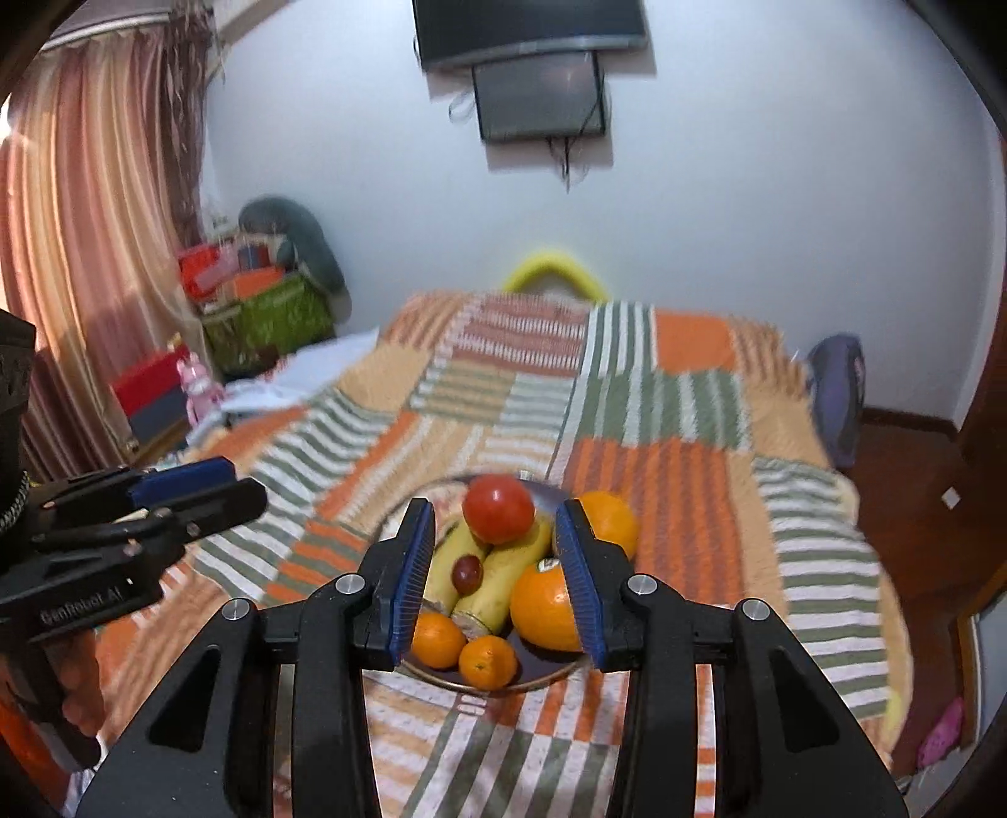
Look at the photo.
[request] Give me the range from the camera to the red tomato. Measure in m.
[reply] The red tomato has a depth from the camera of 0.247 m.
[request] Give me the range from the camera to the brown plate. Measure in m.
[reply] The brown plate has a depth from the camera of 0.204 m.
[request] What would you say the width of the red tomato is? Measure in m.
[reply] The real-world width of the red tomato is close to 0.046 m.
